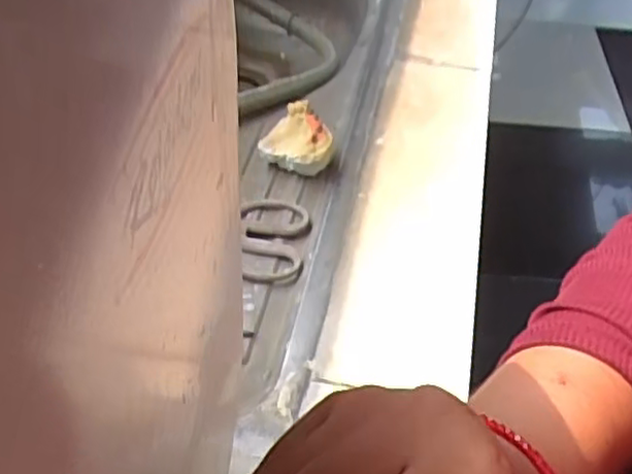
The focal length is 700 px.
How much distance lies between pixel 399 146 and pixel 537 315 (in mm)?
340

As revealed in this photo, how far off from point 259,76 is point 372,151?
34.4 cm

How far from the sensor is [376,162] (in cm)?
61.2

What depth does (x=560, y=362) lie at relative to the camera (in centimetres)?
26.0

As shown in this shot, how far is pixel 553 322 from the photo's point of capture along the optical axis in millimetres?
287

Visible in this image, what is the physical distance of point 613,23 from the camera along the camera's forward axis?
8.528ft

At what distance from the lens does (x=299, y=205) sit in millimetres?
568

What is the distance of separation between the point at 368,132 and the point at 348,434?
47.2 centimetres

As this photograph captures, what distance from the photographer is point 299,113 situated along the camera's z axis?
591 millimetres

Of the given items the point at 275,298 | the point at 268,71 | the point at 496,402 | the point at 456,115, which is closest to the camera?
the point at 496,402

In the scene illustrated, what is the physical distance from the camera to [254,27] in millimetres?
923

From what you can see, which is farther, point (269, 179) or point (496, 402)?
point (269, 179)

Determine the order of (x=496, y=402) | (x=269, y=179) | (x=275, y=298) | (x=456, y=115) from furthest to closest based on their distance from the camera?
(x=456, y=115), (x=269, y=179), (x=275, y=298), (x=496, y=402)

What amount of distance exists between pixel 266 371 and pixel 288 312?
0.053 meters

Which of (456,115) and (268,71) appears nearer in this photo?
(456,115)

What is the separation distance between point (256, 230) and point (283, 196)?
0.045 m

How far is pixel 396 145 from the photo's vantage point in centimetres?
61.8

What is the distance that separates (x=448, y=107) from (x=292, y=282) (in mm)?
255

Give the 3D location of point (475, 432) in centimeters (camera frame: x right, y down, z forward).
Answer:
(4.1, 5.0, 17.6)

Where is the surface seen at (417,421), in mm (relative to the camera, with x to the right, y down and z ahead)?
(26, 48, 180)

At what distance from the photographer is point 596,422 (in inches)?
9.49

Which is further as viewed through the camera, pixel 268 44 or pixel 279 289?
pixel 268 44

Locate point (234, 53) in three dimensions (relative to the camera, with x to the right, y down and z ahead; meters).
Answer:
(-0.027, -0.060, 0.229)
